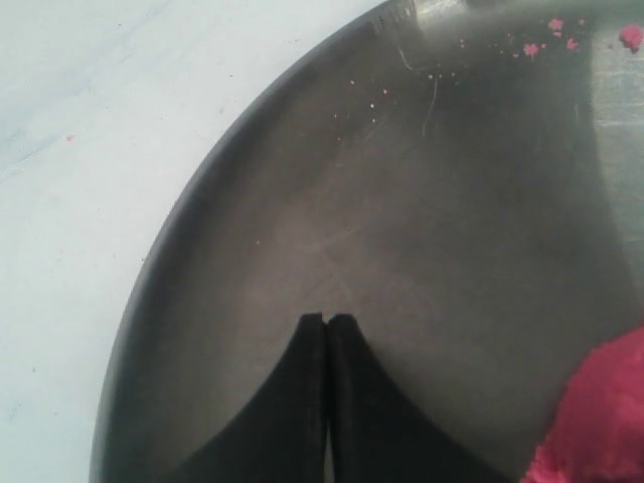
What depth would a depth sensor at the camera report for pixel <601, 85> in mm? Format: JSON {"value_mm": 148}
Pixel <534, 423> closer than pixel <285, 95>? Format: JSON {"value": true}
I need the depth offset of pixel <340, 153> relative to pixel <406, 291>, please. Measure in mm. Format: JSON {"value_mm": 24}
Is it pixel <332, 462> or pixel <356, 430> that's closer to the camera? Format: JSON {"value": "pixel <356, 430>"}
how far apart pixel <332, 462> and pixel <340, 153>
Measure in mm. Format: JSON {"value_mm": 92}
What's the distance between pixel <406, 291> and pixel <356, 430> in mm? Format: JSON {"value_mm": 68}
